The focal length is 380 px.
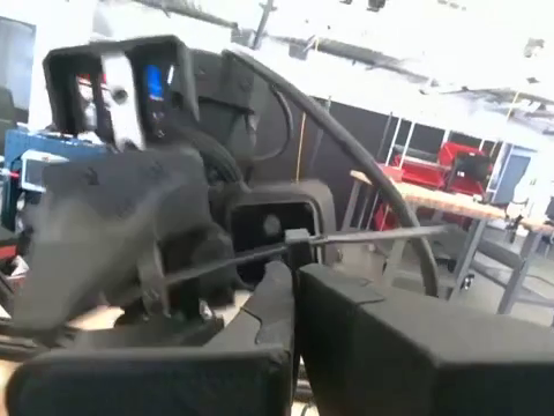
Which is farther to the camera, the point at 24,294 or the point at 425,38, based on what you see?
the point at 425,38

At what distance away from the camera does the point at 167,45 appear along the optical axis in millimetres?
146

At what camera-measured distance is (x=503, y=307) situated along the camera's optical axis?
3.063 metres

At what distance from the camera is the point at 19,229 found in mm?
2232

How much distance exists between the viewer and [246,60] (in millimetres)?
208

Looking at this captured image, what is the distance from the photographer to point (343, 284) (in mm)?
76

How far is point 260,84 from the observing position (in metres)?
0.227

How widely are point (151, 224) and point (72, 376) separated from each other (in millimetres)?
89

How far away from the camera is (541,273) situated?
391.6cm

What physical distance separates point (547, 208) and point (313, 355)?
379.7cm

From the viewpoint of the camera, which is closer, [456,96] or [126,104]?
[126,104]

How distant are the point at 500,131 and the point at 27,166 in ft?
16.920

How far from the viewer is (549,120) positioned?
188.42 inches

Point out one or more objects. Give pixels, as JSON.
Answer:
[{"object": "thin dark ziptie", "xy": [369, 240]}]

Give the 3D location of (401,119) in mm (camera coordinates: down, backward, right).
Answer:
(-1076, -4647, 1502)

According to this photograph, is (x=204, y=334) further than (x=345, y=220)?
No

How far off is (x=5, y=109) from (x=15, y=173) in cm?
74.6

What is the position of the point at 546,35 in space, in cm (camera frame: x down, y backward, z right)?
(-181.3, -407.7, 282.2)
